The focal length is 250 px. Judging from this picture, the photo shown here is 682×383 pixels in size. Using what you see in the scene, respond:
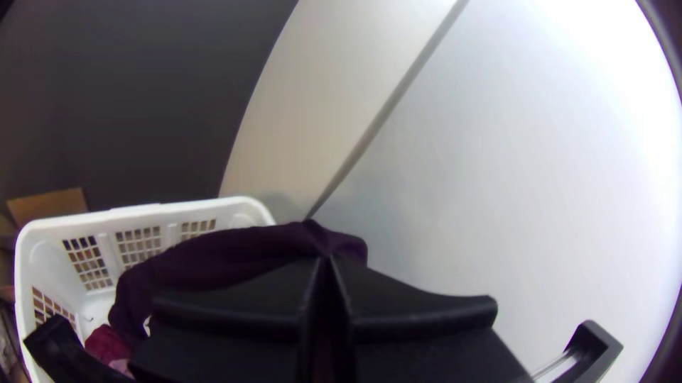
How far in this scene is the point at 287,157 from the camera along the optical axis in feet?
2.615

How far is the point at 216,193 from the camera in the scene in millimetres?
1265

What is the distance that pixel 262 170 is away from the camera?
3.005ft

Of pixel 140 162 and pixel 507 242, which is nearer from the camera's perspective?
pixel 507 242

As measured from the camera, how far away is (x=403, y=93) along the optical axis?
1.600ft

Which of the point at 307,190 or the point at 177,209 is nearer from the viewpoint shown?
the point at 177,209

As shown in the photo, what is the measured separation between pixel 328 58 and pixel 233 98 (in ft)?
1.546

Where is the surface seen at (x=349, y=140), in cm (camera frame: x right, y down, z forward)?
(6.6, -14.3, 61.1)

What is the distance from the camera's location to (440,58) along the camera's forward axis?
41.2cm

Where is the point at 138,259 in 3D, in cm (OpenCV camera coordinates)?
(-40.5, 14.0, 41.1)

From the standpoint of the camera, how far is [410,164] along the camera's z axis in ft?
1.653

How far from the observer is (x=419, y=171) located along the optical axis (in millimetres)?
491

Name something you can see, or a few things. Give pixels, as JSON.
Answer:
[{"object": "dark purple t-shirt", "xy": [234, 249]}]

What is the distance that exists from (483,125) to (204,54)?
0.856m

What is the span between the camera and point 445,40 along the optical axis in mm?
393

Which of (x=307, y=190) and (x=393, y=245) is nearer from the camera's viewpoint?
(x=393, y=245)

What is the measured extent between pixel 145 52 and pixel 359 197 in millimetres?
826

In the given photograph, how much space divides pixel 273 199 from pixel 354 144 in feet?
1.334
